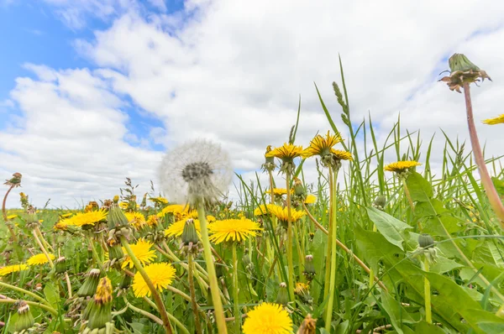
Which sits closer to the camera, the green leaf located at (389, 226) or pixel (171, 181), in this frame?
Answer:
Pixel (171, 181).
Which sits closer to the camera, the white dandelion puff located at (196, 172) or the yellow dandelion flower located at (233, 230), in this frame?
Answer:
The white dandelion puff.
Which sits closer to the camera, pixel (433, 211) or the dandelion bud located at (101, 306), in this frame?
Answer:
The dandelion bud located at (101, 306).
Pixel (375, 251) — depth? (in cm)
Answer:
28.0 cm.
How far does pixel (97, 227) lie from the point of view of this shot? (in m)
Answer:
0.321 m.
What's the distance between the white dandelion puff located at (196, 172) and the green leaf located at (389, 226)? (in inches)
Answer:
6.4 in.
